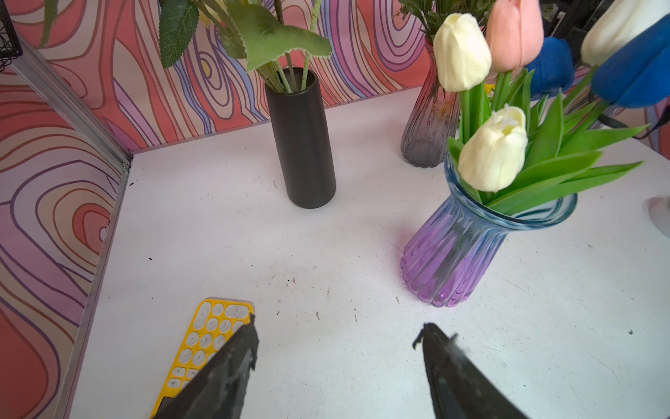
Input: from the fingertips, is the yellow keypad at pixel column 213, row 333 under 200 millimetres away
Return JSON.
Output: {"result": false}
